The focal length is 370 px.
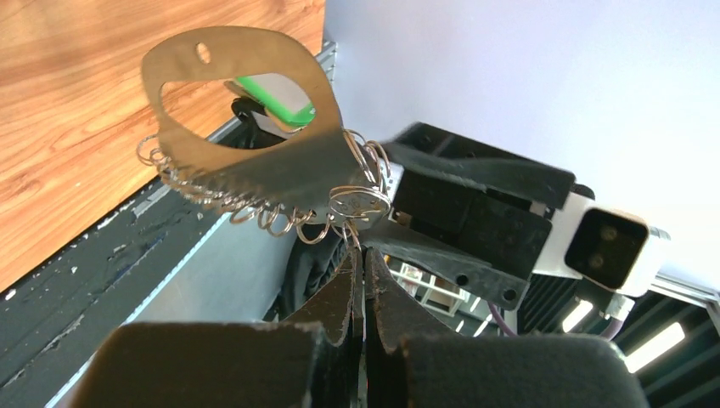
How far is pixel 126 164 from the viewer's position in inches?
12.09

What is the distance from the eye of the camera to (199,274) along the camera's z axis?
0.48m

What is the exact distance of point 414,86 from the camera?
710 mm

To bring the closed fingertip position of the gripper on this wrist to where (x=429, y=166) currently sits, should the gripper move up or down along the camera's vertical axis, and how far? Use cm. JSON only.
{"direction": "up", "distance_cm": 3.8}

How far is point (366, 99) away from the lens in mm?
757

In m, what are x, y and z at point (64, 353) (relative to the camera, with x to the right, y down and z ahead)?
(-0.250, 0.120, 0.300)

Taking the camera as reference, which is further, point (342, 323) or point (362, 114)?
point (362, 114)

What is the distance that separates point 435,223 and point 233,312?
51.0 cm

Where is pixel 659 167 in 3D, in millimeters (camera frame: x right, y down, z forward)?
(538, -75, 668)

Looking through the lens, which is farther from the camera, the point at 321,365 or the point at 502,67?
the point at 502,67

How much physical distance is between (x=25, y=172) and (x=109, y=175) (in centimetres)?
6.6

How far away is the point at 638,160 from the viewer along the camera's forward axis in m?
0.67

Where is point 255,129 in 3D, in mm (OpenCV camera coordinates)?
(-141, -99, 467)

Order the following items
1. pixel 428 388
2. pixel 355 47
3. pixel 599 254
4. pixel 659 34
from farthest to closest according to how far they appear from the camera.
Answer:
1. pixel 355 47
2. pixel 659 34
3. pixel 599 254
4. pixel 428 388

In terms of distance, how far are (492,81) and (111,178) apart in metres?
0.60

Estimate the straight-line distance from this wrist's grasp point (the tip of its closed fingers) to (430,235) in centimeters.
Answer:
10.4

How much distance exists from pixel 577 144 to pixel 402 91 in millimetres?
347

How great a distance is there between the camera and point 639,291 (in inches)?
8.22

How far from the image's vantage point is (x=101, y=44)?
0.822 ft

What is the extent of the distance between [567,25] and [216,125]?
55.3cm

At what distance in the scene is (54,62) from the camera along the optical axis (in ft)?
0.74

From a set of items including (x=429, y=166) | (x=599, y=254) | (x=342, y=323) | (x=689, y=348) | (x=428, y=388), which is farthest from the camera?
(x=689, y=348)

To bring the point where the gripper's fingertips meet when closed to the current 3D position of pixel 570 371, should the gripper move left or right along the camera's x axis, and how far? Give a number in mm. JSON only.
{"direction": "right", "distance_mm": 19}

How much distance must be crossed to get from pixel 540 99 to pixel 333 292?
682mm

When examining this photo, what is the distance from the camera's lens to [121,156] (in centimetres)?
29.9

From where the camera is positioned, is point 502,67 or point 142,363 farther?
point 502,67

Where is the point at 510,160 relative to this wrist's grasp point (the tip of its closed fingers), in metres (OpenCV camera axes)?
(0.082, -0.044, 0.056)
